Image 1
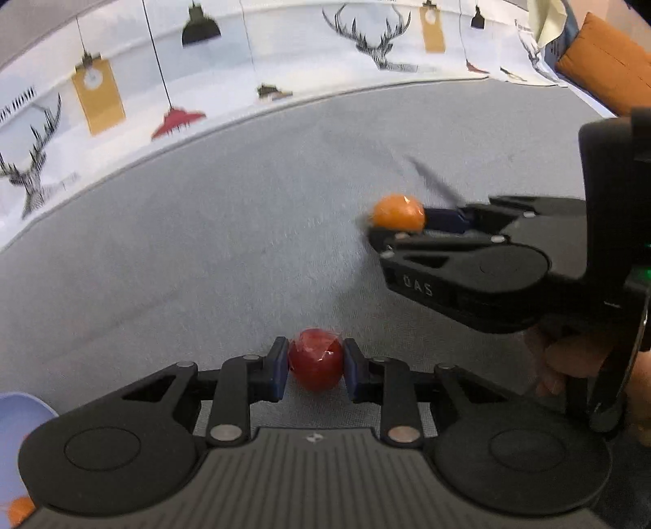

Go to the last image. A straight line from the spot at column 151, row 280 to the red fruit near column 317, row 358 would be 6.0 inches long.
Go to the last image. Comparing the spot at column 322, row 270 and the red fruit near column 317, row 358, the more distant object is the spot at column 322, row 270.
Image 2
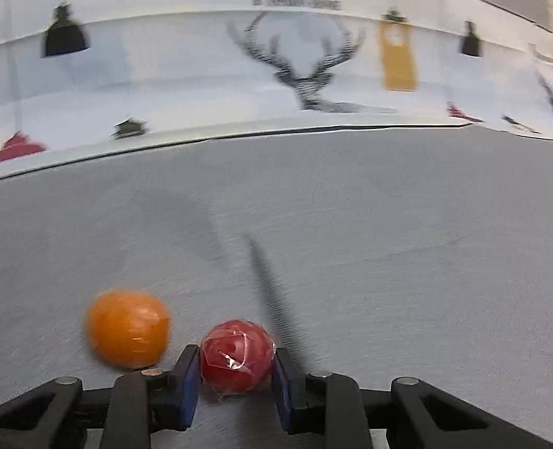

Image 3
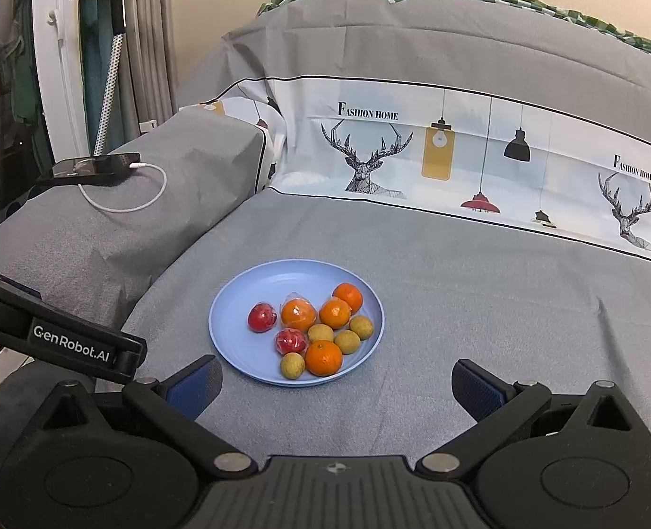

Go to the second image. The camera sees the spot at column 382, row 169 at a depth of 13.4 inches.
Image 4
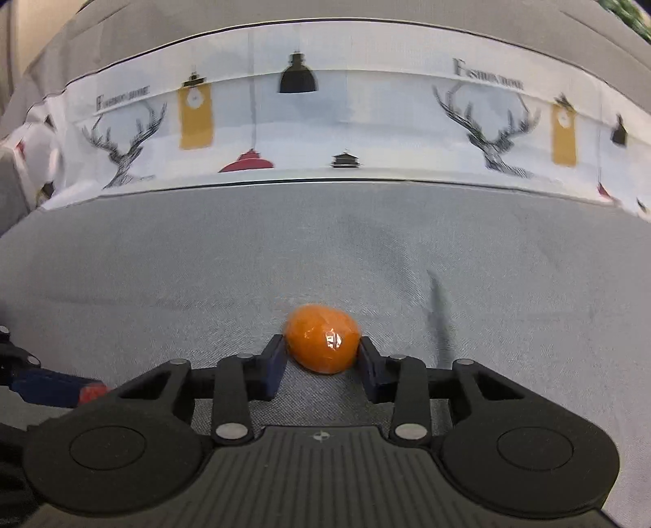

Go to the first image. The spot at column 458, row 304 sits 4.4 inches from the camera.
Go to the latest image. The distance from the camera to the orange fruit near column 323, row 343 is 5.1 inches.
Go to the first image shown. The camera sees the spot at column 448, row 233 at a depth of 8.0 inches.
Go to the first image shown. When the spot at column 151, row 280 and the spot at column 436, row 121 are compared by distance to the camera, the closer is the spot at column 151, row 280.
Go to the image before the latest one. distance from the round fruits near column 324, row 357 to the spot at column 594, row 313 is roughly 15.9 inches
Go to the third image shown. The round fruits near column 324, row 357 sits 13.3 inches from the camera.
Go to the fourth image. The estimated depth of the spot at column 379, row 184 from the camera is 12.9 inches.
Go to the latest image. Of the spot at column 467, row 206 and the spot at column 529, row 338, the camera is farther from the spot at column 467, row 206.
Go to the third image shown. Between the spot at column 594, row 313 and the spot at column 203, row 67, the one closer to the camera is the spot at column 594, row 313.
